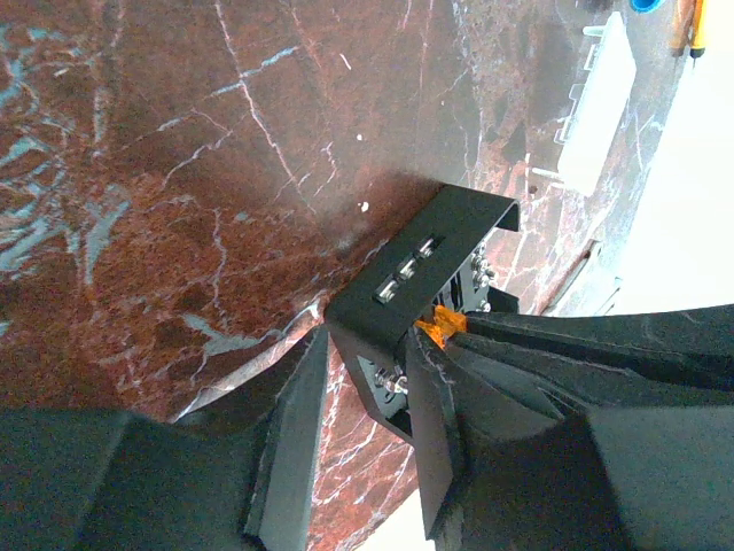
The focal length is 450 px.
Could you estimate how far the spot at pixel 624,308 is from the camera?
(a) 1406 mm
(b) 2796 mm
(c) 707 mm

(c)

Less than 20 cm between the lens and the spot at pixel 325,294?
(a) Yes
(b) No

(a)

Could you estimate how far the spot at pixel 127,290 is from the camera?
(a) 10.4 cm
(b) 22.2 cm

(a)

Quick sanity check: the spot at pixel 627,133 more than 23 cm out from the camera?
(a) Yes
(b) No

(a)

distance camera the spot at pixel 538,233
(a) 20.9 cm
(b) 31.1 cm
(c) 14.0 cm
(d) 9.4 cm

(b)

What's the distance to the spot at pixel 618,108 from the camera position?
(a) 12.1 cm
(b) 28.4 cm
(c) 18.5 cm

(b)

